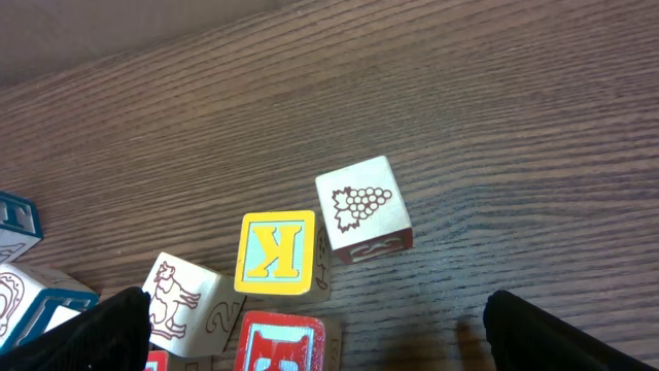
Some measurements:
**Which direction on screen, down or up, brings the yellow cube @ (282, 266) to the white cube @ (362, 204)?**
up

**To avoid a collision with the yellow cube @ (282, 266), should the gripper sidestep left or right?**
right

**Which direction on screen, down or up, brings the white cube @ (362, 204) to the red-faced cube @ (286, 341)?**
down

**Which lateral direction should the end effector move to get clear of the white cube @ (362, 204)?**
left

